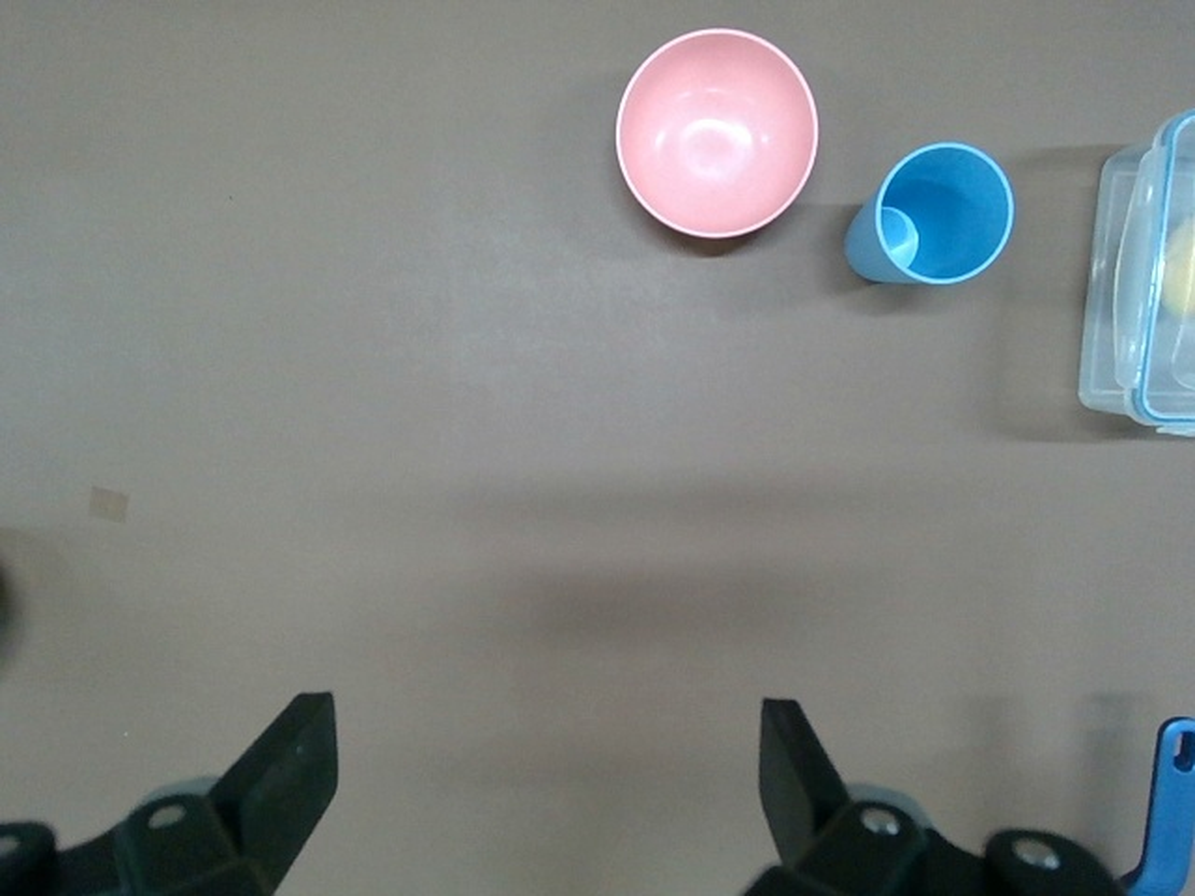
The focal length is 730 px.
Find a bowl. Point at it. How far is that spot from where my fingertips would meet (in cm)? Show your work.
Where the fingertips would meet: at (554, 713), depth ~ 16.4 cm
Bowl: at (716, 135), depth ~ 52.3 cm
Ahead = object depth - fingertip depth = 52.3 - 16.4 = 35.9 cm
Right of the fingertips ~ 9.3 cm
Down from the fingertips ~ -28.9 cm
Straight-line distance = sqrt(ahead**2 + right**2 + down**2) = sqrt(35.9**2 + 9.3**2 + (-28.9)**2) = 47.0 cm
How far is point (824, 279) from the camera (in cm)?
54.4
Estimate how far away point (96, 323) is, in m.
0.56
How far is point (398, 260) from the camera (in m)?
0.55
